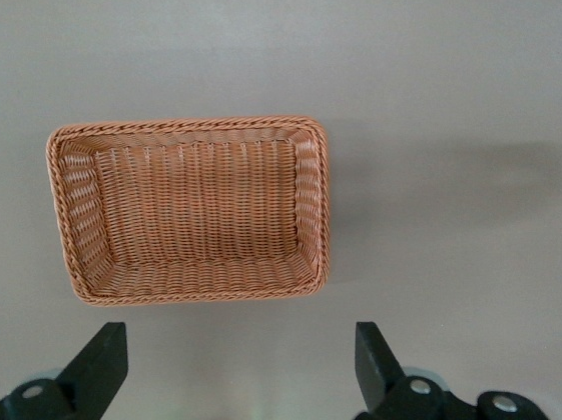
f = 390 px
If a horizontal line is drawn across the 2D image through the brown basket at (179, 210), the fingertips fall below it.
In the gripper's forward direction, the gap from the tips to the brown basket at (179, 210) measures 38.8 cm.
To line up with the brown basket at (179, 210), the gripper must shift left.
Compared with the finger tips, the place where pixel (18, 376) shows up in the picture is lower.
